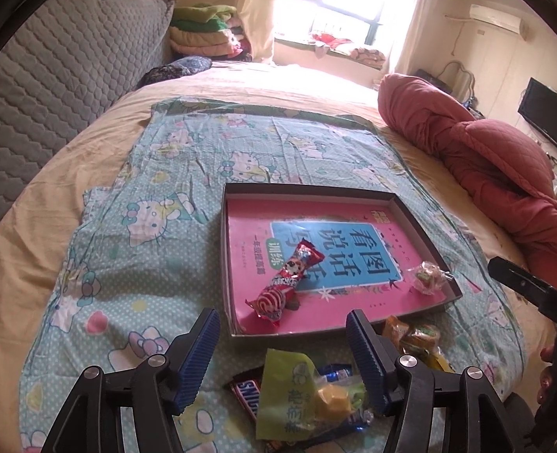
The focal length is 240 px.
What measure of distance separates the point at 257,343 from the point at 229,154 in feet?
1.183

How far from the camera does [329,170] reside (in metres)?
0.472

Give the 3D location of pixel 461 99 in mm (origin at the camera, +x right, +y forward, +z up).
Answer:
(2517, 2319, 1879)

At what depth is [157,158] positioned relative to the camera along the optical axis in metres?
0.404

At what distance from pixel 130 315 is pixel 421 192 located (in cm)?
60.8

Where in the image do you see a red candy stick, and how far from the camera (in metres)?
[284,283], 0.231 metres

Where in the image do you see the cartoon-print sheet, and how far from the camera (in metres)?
[146, 256], 0.248 metres

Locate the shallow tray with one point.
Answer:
(228, 256)

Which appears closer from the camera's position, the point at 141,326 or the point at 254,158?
the point at 141,326

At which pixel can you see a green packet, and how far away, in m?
[286,397], 0.145 m

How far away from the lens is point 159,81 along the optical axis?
0.868m

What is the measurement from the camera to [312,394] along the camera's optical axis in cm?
14.3

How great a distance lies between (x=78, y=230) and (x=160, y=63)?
1.352 meters

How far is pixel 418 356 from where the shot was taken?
0.197 meters

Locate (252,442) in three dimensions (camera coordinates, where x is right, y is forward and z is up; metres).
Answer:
(-0.022, 0.134, -0.170)

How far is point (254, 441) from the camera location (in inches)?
5.30

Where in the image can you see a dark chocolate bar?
(247, 393)

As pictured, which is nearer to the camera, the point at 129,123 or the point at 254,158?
the point at 254,158

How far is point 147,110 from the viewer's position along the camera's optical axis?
1.816 ft

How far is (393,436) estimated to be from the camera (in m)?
0.039

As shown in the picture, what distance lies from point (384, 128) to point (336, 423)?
0.947 meters

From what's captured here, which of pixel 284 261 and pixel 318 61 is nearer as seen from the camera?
pixel 284 261
